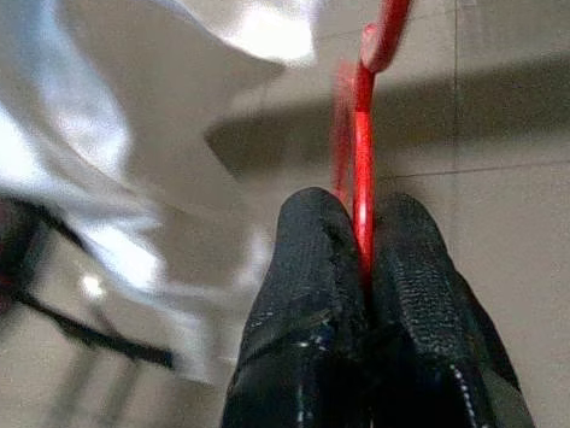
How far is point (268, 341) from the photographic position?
2.37 inches

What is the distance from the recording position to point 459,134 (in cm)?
99.7

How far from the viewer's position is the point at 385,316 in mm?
63

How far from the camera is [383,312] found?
64 mm

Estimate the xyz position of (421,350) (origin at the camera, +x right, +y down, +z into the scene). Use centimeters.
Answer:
(1.6, 1.6, 5.8)

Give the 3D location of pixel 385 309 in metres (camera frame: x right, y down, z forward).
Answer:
(0.013, 0.012, 0.064)

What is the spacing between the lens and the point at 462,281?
6.9cm

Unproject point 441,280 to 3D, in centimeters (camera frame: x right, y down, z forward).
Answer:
(2.1, 0.9, 6.5)

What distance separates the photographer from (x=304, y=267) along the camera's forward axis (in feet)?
0.217

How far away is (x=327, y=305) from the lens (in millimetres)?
60

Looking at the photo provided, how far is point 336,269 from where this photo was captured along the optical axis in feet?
0.214

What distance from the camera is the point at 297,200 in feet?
0.277
